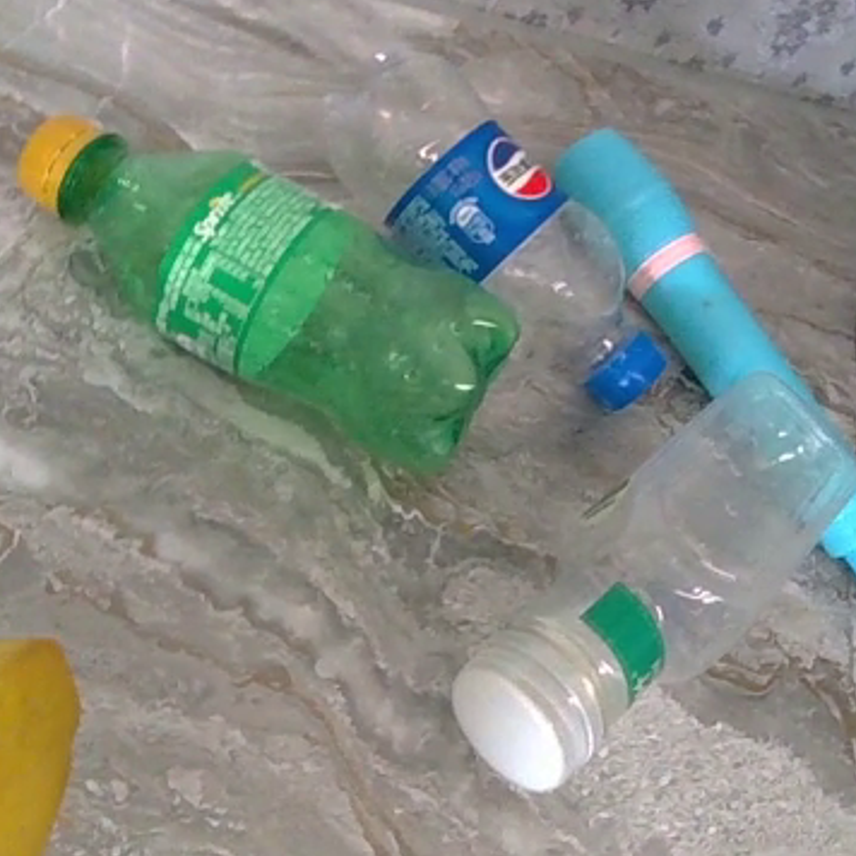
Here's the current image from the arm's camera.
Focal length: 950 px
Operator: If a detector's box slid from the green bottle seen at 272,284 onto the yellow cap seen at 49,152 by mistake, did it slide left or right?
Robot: Left
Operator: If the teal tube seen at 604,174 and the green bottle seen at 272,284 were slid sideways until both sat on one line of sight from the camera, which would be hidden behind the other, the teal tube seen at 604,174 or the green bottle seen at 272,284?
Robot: The teal tube
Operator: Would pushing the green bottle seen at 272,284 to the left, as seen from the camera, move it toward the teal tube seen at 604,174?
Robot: No
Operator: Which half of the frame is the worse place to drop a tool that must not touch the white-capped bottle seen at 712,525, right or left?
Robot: Right
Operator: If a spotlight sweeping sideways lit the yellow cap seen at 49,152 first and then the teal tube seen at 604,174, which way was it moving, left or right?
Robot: Right
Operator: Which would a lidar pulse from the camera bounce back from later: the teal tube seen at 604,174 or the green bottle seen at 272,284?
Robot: The teal tube
